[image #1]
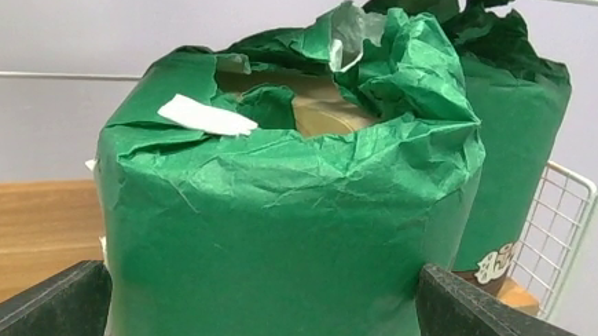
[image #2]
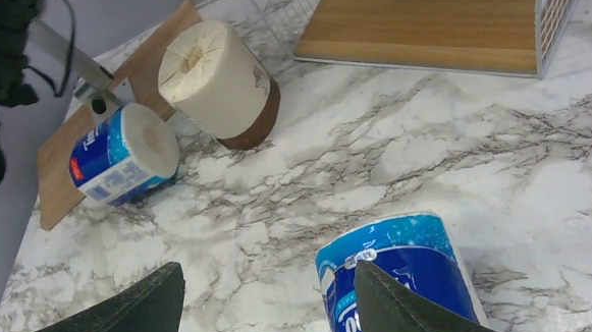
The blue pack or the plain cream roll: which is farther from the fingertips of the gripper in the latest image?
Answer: plain cream roll
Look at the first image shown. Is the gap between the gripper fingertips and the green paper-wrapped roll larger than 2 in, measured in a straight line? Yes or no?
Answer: no
